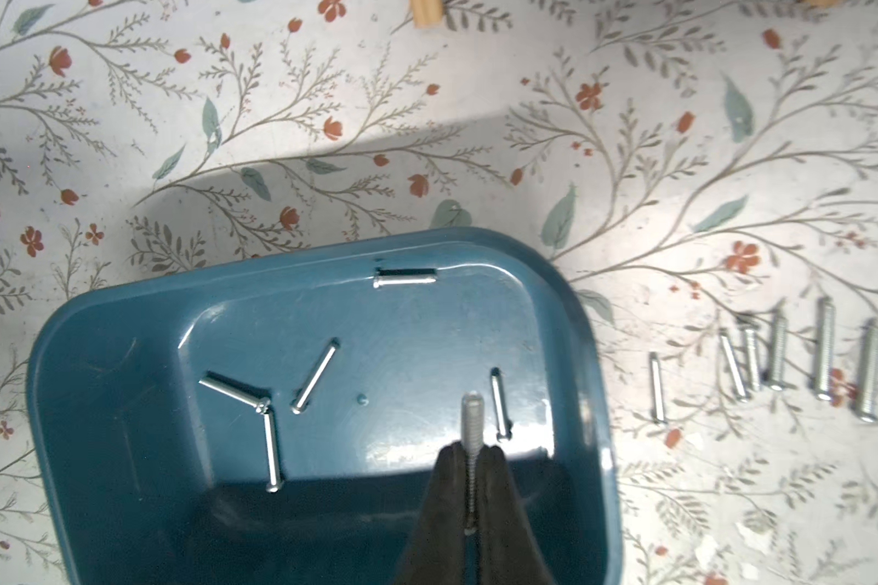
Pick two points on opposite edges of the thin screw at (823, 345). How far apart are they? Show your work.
Real span ≈ 4.7 cm
Edge pixels: (822, 399), (825, 296)
Apparent span = √((825 - 822)² + (399 - 296)²) = 103 px
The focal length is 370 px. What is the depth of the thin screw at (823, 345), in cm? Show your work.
Distance = focal length · real span / apparent span = 370 · 4.7 / 103 = 16.9 cm
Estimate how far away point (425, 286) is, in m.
0.201
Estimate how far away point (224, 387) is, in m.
0.218
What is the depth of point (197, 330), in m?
0.221
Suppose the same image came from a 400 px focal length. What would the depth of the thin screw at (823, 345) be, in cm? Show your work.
Distance = focal length · real span / apparent span = 400 · 4.7 / 103 = 18.3 cm
